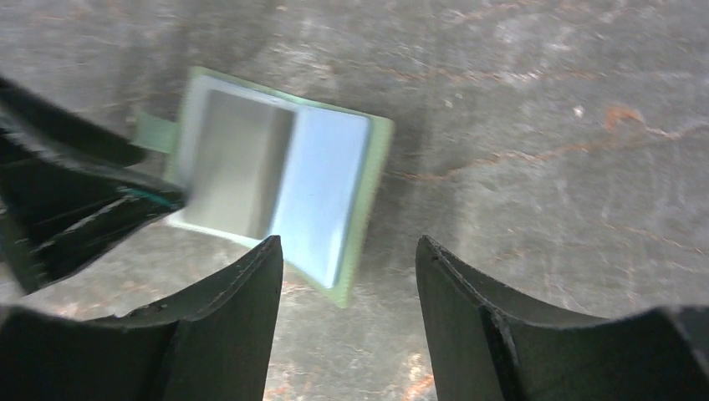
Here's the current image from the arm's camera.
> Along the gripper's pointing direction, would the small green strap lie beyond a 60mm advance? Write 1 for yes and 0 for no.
1
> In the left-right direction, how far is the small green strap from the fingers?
Left by 135mm.
